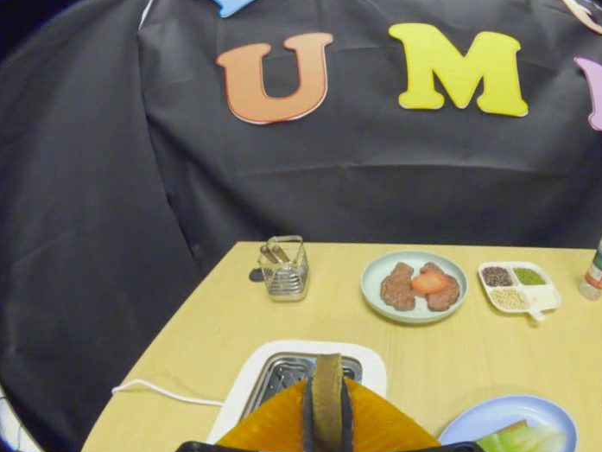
Q1. Distance, the toaster near x=262, y=375 to pixel x=174, y=328? Report lengths in centimeters.
A1. about 37.0 centimetres

Q2. how far between the blue plate near x=500, y=419 and the wooden table near x=434, y=358
Report lengths in centimeters.
A2. about 15.8 centimetres

Q3. What is the direct line distance between the pale round plate near x=415, y=286 and pixel x=221, y=284? Report lengths in centimeters.
A3. about 42.7 centimetres

